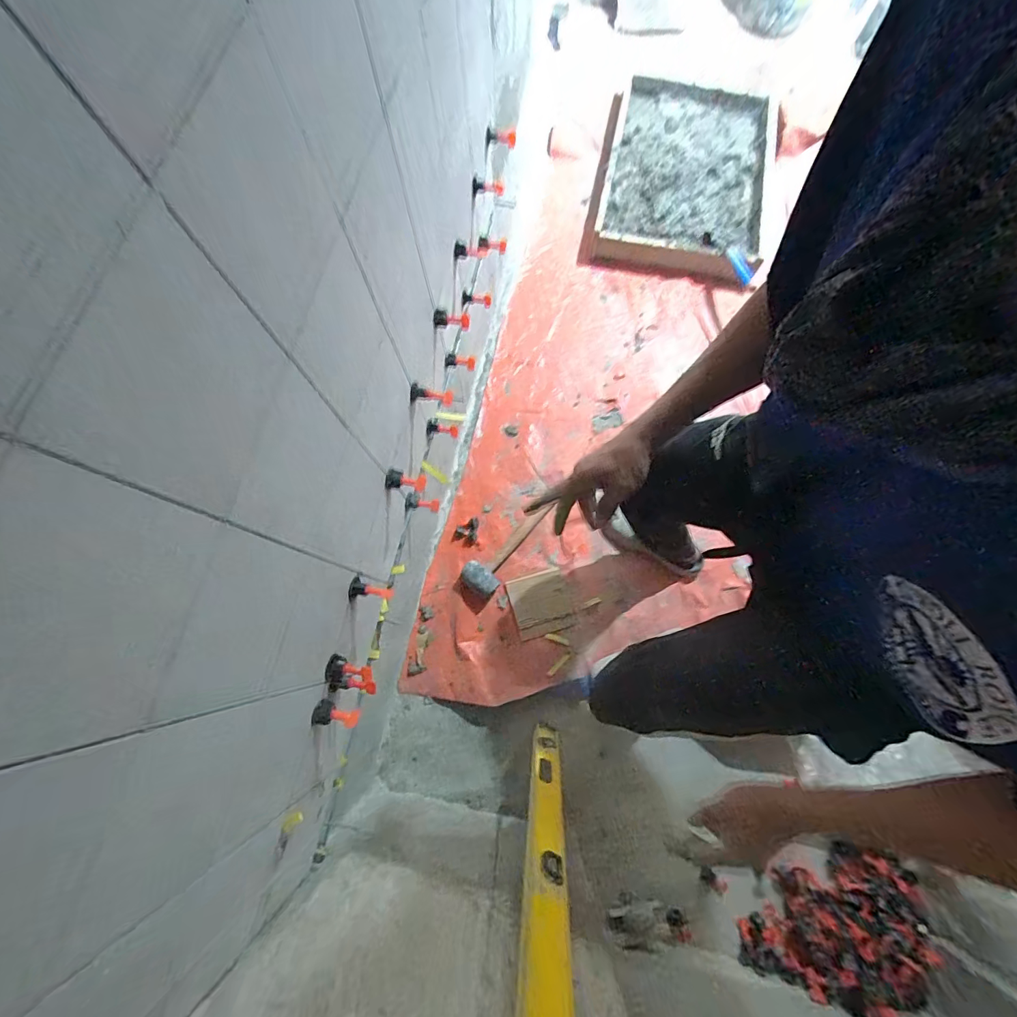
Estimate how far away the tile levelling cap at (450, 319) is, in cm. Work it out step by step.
Opposite edges: (432, 318), (469, 320)
True size ≈ 6.7 cm
Apparent size = sqrt((469 - 432)^2 + (320 - 318)^2) = 37 px
Focal length ≈ 430 px
Distance from the camera = focal length * true size / apparent size = 430 * 6.7 / 37 = 77.9 cm
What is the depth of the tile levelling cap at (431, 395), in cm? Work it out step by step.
Opposite edges: (409, 392), (452, 396)
True size ≈ 7.2 cm
Apparent size = sqrt((452 - 409)^2 + (396 - 392)^2) = 43 px
Distance from the camera = focal length * true size / apparent size = 430 * 7.2 / 43 = 72.0 cm
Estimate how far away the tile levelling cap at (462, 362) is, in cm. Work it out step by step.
Opposite edges: (444, 359), (476, 363)
True size ≈ 6.7 cm
Apparent size = sqrt((476 - 444)^2 + (363 - 359)^2) = 32 px
Distance from the camera = focal length * true size / apparent size = 430 * 6.7 / 32 = 90.0 cm
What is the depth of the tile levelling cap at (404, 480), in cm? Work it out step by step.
Opposite edges: (384, 479), (426, 481)
True size ≈ 6.6 cm
Apparent size = sqrt((426 - 384)^2 + (481 - 479)^2) = 42 px
Distance from the camera = focal length * true size / apparent size = 430 * 6.6 / 42 = 67.6 cm
